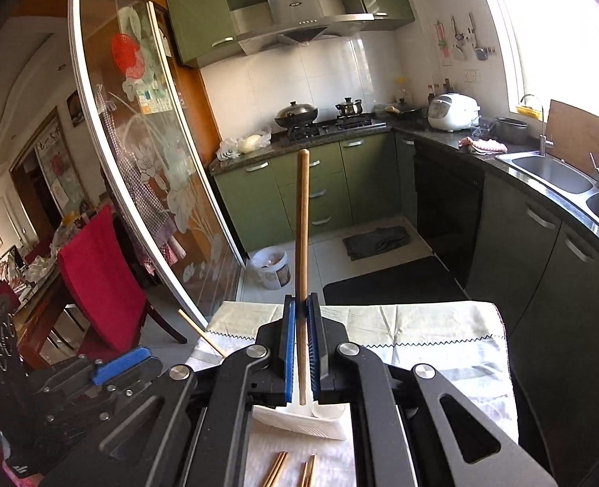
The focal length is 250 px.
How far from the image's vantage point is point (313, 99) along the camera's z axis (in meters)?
1.77

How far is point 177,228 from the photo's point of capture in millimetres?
1030

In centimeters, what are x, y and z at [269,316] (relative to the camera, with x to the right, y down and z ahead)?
(-6.1, 15.1, 48.7)

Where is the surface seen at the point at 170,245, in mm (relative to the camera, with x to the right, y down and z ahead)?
(-548, 9, 939)

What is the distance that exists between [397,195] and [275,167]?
3.025 ft

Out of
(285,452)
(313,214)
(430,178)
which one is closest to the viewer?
(285,452)

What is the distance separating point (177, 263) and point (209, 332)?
591 millimetres

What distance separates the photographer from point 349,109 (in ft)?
5.20

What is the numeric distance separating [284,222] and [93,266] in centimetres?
131.1

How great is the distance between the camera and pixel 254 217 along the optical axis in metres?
1.74

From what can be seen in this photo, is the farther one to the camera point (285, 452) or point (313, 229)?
point (313, 229)

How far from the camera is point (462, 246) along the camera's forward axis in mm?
1028

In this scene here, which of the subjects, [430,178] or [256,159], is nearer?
[430,178]

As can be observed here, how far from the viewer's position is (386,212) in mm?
1799

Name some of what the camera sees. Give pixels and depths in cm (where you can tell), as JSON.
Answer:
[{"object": "red chair", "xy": [100, 276], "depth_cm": 76.9}, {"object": "glass sliding door", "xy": [148, 189]}, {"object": "brown chopstick", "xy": [302, 228]}]

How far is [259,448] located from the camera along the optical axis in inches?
10.39

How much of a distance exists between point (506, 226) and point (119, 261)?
65.12 inches

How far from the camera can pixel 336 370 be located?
0.07m
